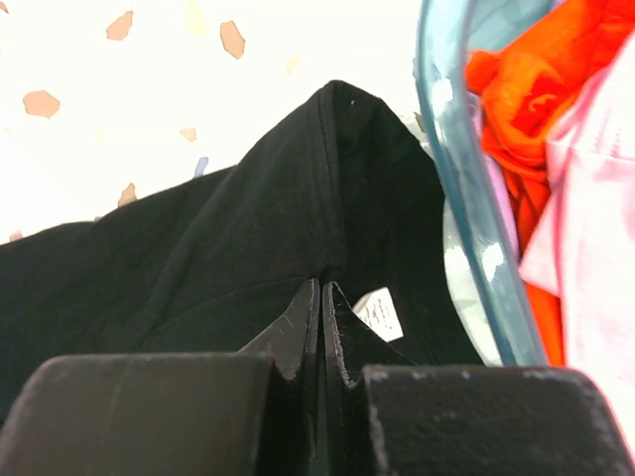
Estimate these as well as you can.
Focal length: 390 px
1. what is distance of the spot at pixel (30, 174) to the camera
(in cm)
21.9 cm
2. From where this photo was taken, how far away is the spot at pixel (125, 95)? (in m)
0.210 m
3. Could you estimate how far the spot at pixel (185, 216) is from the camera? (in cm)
20.3 cm
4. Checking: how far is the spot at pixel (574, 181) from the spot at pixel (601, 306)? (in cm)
5.8 cm
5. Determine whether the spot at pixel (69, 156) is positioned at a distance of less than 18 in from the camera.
Yes
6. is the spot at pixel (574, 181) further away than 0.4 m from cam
No
